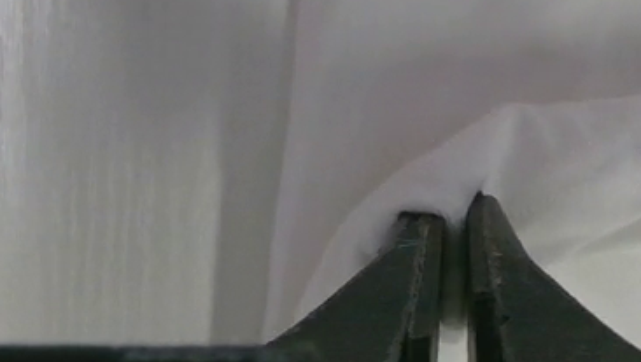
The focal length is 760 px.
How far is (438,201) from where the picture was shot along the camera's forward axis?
5.82 inches

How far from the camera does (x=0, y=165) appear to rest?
0.17 metres

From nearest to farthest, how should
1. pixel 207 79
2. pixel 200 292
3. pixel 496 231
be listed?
pixel 496 231
pixel 207 79
pixel 200 292

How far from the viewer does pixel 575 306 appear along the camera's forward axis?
0.287 feet

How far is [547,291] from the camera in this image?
0.09 metres

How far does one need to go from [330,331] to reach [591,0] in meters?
0.13

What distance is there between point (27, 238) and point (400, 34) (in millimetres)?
92

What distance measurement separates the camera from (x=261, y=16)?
0.17m

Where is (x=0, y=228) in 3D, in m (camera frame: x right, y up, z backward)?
(-0.065, -0.009, -0.173)

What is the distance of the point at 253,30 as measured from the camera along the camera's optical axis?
0.548 feet

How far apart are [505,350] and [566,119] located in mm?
99

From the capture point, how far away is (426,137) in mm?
184

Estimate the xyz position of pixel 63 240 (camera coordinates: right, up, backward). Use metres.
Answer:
(-0.054, -0.012, -0.177)

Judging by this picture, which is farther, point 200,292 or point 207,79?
point 200,292

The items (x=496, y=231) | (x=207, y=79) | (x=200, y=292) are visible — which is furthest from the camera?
(x=200, y=292)

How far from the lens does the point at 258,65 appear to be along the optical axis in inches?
6.72

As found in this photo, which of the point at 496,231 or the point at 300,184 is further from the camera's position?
the point at 300,184

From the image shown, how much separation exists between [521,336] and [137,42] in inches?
4.40

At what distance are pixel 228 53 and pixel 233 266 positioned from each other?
0.174 feet

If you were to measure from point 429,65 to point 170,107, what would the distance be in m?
0.06

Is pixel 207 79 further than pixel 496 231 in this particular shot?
Yes

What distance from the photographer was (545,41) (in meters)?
0.18

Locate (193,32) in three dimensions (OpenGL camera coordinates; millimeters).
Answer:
(-26, 32, -164)
